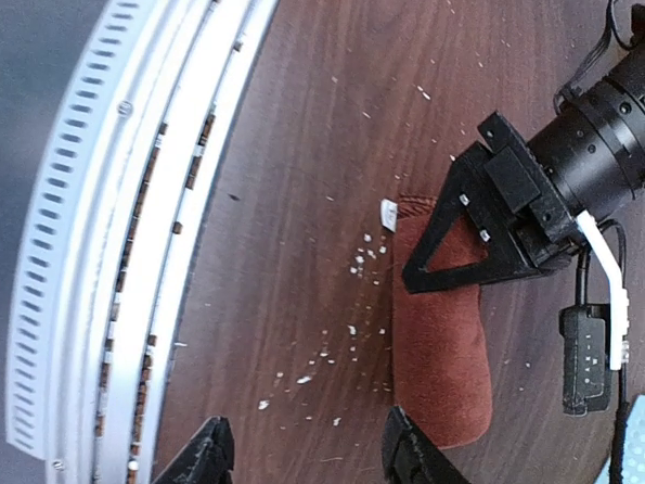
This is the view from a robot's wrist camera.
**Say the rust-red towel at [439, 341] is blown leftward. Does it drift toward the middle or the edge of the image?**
the middle

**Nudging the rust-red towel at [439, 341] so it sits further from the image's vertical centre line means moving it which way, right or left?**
right

